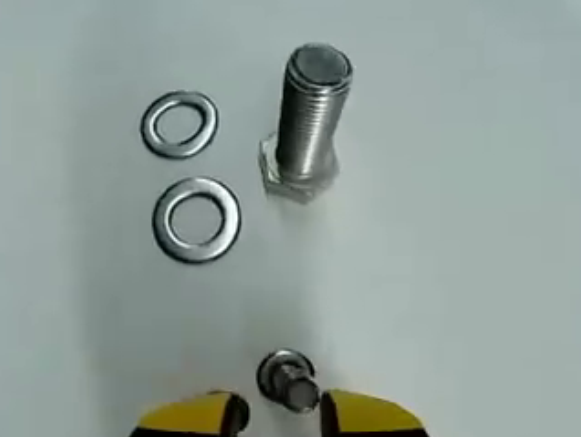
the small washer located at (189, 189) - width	3.6 cm
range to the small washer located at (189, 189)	16.0 cm
